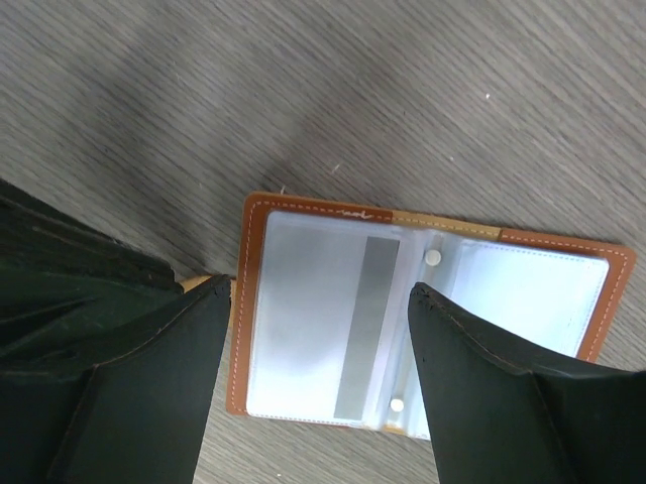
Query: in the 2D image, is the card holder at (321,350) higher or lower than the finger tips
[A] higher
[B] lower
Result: B
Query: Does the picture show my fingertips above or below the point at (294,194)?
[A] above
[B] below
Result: B
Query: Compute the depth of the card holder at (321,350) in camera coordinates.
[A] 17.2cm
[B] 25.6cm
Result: A
